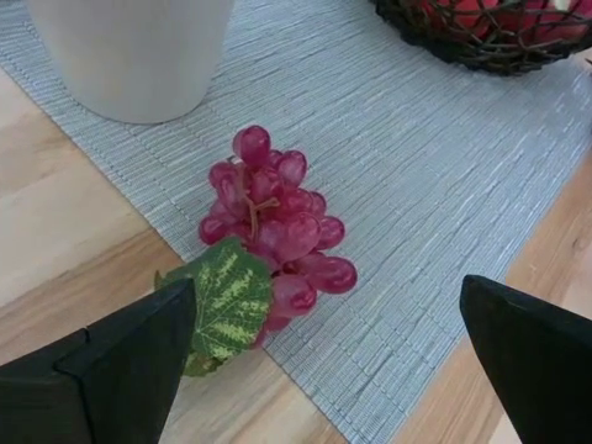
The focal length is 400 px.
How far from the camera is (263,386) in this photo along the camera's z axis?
191 millimetres

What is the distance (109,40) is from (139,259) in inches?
4.31

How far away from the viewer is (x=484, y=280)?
0.332ft

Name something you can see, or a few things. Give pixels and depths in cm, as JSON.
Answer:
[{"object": "grapes", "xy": [278, 228], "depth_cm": 17.6}]

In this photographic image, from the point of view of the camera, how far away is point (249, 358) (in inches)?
7.73

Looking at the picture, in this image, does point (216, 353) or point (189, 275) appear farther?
point (189, 275)

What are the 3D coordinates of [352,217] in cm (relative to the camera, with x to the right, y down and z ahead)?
(3.6, -0.3, 25.7)

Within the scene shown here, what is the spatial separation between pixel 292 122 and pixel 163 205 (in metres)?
0.113

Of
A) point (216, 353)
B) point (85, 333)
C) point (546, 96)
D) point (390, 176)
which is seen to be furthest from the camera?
point (546, 96)

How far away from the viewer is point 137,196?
0.223m

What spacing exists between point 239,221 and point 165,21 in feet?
0.332

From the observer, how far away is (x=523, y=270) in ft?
0.899

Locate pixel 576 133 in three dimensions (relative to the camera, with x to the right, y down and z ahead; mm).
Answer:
(270, -85, 385)

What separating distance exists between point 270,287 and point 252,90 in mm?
185

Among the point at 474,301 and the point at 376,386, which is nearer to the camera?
the point at 474,301

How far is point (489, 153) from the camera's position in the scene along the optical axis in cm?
33.0

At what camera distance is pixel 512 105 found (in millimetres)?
377

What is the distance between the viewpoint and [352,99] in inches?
12.49
